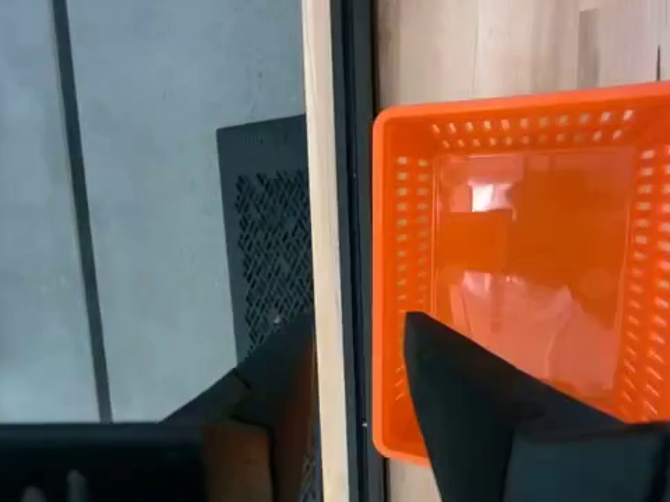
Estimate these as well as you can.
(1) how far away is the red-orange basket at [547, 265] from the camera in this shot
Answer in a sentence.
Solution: The estimated depth of the red-orange basket at [547, 265] from the camera is 220 mm.
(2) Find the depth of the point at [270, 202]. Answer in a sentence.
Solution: Measured from the camera, the point at [270, 202] is 548 mm away.
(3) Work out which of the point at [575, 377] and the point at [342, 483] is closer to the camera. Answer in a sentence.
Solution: Weighing the point at [575, 377] against the point at [342, 483] for camera distance, the nearer is the point at [575, 377].
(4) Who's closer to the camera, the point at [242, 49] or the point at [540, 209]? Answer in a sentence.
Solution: In the comparison between the point at [242, 49] and the point at [540, 209], the closer to the camera is the point at [540, 209].
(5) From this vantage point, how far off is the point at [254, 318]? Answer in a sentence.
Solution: Along the camera's viewing axis, the point at [254, 318] is 580 mm out.
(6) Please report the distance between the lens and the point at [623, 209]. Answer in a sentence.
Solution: The camera's distance to the point at [623, 209] comes out to 204 mm.
